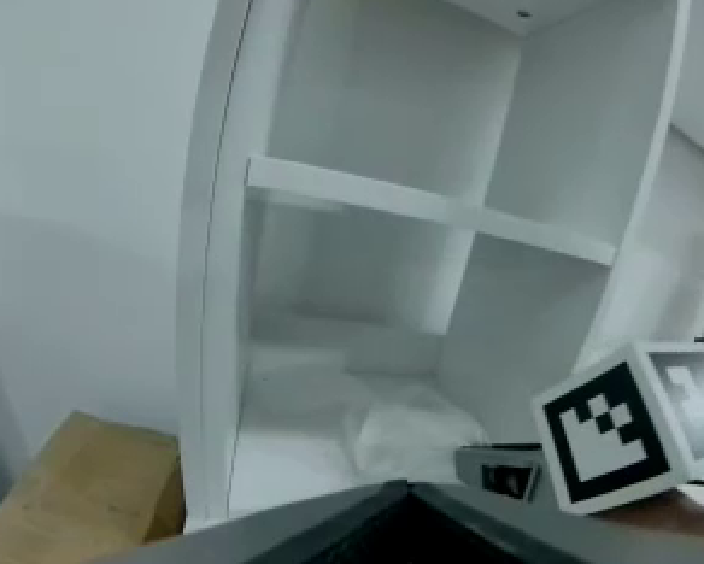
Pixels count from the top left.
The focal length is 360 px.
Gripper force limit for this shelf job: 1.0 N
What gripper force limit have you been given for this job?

1.0 N

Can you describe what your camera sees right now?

I see a white shelving unit with open compartments against a pale wall. A whitish, translucent crumpled item lies in the lower part, and a cube with black-and-white square markers is at the right. A brown box-like object sits at the lower left, outside the unit.

How do the point at (403, 430) and the spot at (208, 237) compare, which is closer to the camera?

spot at (208, 237)

Estimate how far from the lens the spot at (488, 95) is. Use cm. Leave out the unit.

41.9

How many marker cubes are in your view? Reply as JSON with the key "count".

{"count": 1}

How far into the scene is the spot at (502, 153), counting from the camera? Use cm. Leave out the unit.

40.3

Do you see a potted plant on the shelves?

No, there isn't one.

